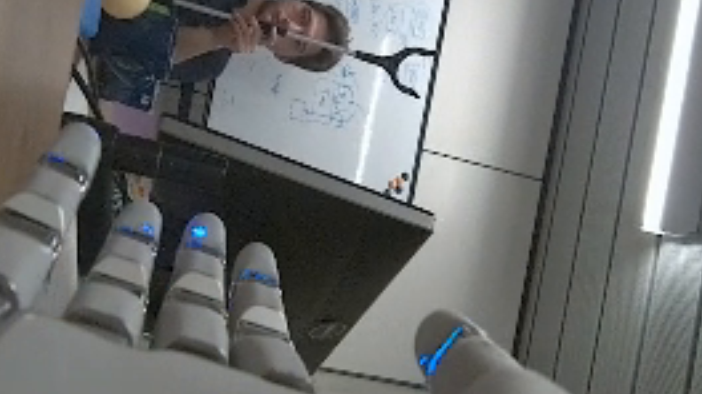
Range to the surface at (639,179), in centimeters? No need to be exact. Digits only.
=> 201
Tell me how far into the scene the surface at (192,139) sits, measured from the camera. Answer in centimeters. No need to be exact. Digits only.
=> 71
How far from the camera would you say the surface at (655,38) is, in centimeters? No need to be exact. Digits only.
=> 206
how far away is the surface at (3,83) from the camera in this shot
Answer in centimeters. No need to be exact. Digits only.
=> 35
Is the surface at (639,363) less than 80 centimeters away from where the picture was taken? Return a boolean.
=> false
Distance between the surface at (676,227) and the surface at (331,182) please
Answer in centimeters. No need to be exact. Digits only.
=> 141
